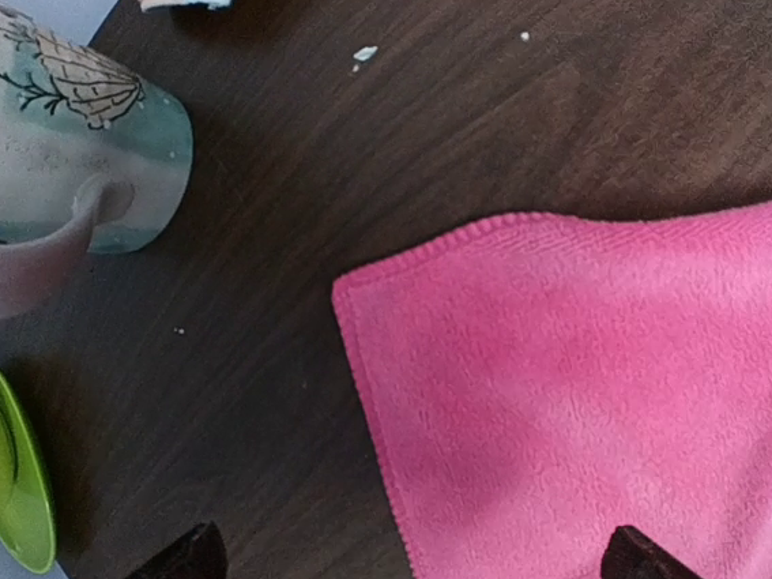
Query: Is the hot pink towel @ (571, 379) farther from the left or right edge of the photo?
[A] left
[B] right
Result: A
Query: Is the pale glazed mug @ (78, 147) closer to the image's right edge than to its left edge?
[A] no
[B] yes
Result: A
